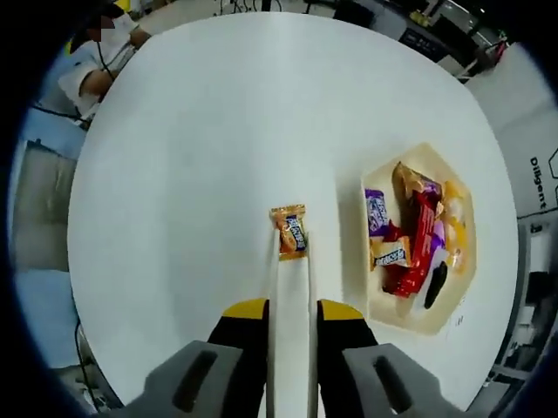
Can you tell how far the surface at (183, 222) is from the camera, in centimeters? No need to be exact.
About 15 centimeters.
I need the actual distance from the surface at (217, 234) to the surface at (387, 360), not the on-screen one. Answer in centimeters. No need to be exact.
About 15 centimeters.
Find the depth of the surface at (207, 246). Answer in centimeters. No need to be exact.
About 15 centimeters.
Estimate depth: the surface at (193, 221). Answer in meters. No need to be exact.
About 0.15 meters.
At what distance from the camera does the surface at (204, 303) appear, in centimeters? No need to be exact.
About 14 centimeters.
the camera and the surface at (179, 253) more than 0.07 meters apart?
Yes.
